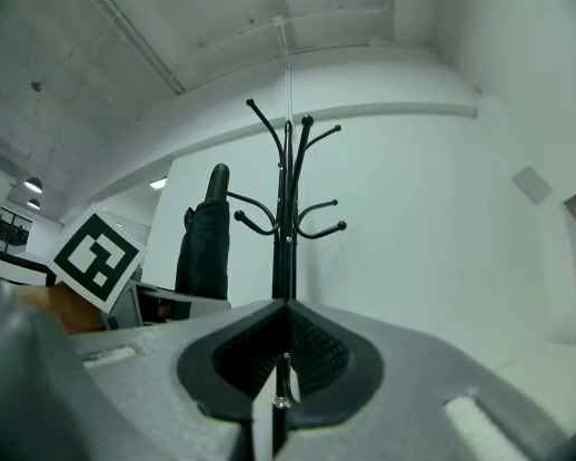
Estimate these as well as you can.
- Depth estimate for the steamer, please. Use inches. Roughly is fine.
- No steamer in view, so I can't say.
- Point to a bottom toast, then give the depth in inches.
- I don't see the bottom toast anywhere in the frame.
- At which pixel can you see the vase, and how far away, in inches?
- This image doesn't seem to have a vase in it.
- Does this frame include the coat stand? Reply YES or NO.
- YES
